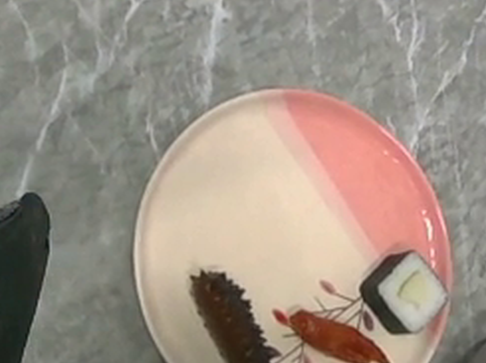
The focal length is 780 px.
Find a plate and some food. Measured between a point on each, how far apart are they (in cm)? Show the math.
Plate: at (288, 193), depth: about 48.7 cm
Food: at (403, 292), depth: about 47.4 cm
Difference across the image: about 9.2 cm
Depth difference = 48.7 - 47.4 = 1.3 cm
Total distance = sqrt(difference across the image^2 + depth difference^2) = sqrt(9.2^2 + 1.3^2) = 9.3 cm
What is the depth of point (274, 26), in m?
0.53
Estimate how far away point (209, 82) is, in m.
0.49
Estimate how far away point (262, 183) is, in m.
0.48
